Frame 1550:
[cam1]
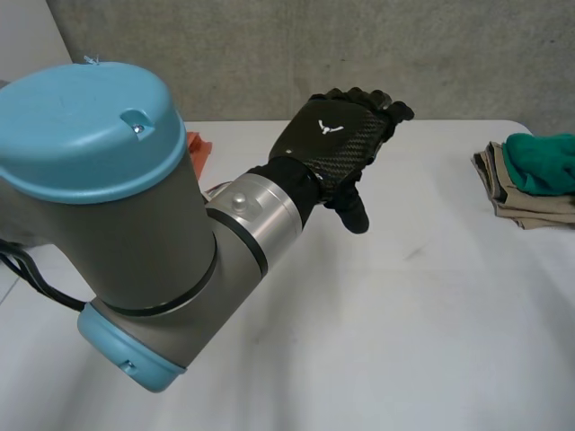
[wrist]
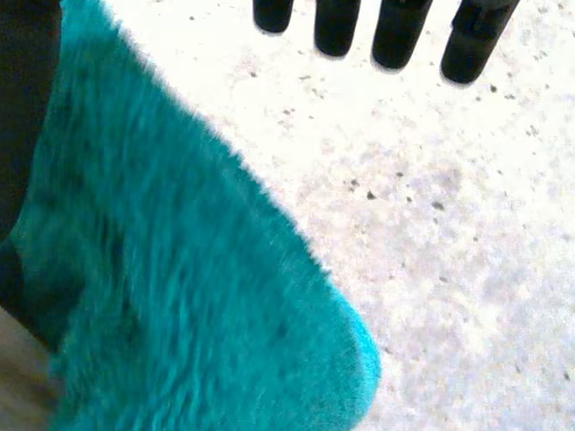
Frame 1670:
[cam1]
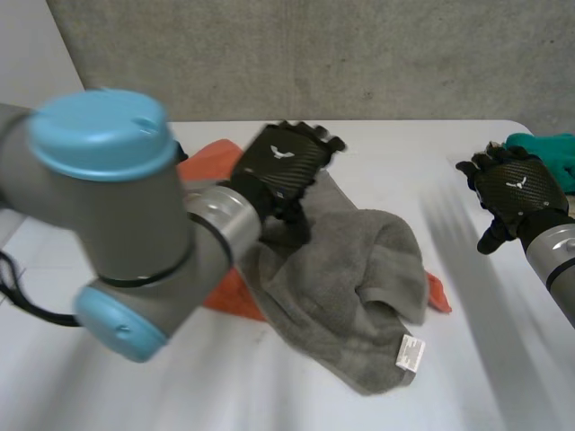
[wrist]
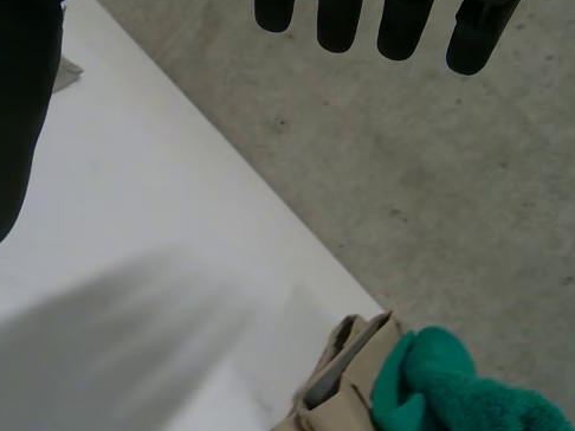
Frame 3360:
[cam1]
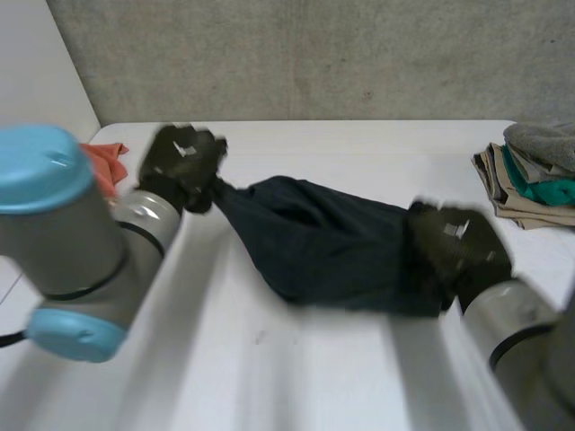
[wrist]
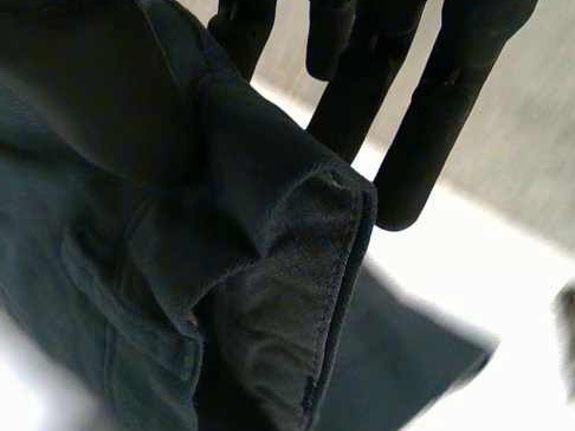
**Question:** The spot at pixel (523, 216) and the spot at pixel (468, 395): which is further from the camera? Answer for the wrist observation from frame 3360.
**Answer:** The spot at pixel (523, 216).

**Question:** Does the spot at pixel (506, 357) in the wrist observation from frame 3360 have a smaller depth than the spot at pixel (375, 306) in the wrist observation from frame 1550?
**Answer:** Yes.

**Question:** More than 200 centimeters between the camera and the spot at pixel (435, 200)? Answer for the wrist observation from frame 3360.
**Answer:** No.

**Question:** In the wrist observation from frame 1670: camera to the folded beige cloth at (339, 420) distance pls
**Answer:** Approximately 27.6 centimeters.

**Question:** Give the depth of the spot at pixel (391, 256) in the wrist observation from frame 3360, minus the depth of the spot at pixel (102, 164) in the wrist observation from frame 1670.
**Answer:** 7.8 centimeters.

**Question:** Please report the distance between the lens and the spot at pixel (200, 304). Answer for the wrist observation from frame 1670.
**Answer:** Approximately 33.8 centimeters.

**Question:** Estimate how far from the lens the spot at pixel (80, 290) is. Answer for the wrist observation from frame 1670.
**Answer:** Approximately 25.8 centimeters.

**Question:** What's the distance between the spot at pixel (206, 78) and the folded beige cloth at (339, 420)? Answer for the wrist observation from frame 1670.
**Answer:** Approximately 54.6 centimeters.

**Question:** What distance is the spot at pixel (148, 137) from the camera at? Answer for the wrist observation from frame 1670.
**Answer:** Approximately 47.7 centimeters.

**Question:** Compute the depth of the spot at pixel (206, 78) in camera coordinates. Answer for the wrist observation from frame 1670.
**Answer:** Approximately 68.8 centimeters.

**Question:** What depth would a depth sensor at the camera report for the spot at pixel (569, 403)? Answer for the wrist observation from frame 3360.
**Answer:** Approximately 37.3 centimeters.

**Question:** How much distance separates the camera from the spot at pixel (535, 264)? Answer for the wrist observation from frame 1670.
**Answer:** Approximately 62.8 centimeters.

